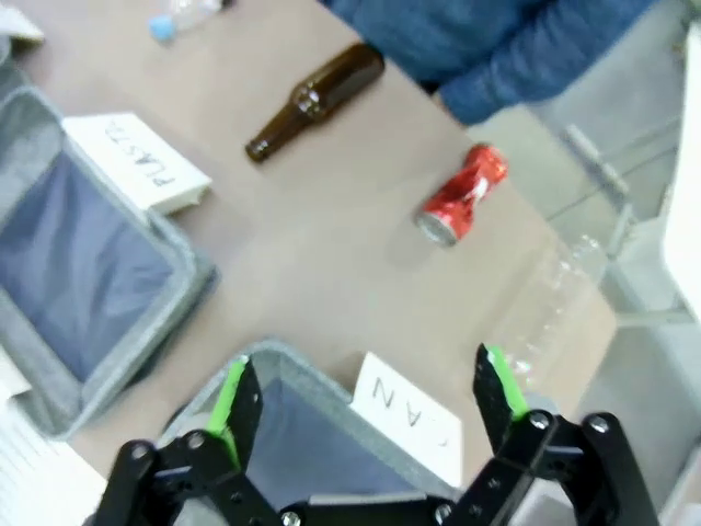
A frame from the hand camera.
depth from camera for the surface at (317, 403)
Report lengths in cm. 38.6 cm
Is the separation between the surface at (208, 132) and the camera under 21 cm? No
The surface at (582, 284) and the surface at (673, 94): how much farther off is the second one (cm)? 63.7 cm
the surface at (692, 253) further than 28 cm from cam Yes
